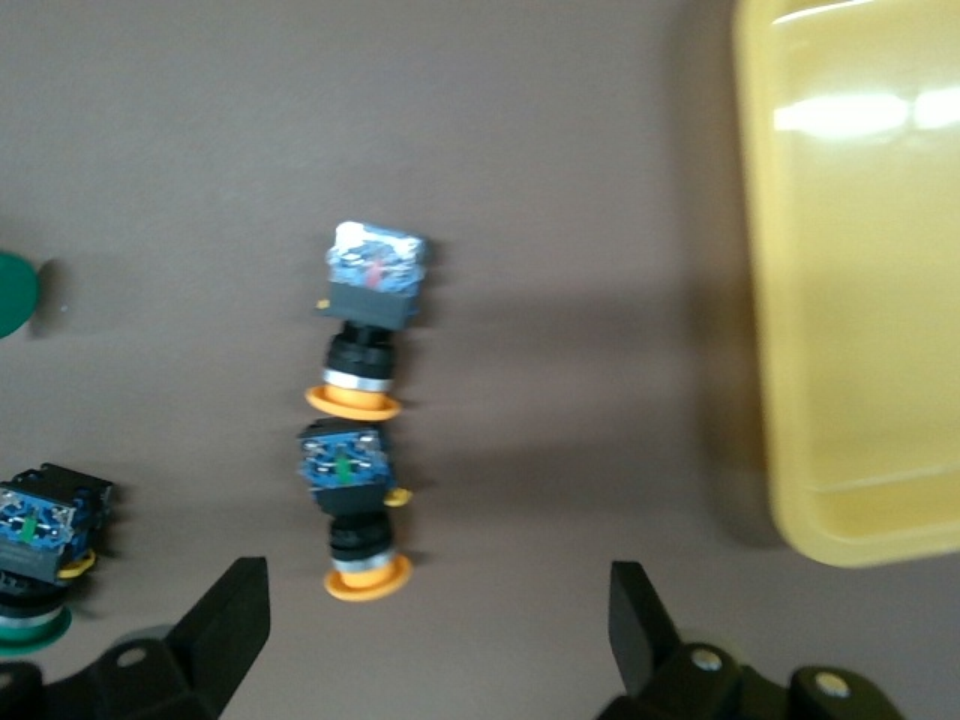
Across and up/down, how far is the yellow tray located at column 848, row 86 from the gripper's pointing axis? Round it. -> right by 7 inches; up by 7 inches
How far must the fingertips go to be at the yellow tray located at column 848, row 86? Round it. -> 10 inches
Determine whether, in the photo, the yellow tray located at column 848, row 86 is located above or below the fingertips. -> above
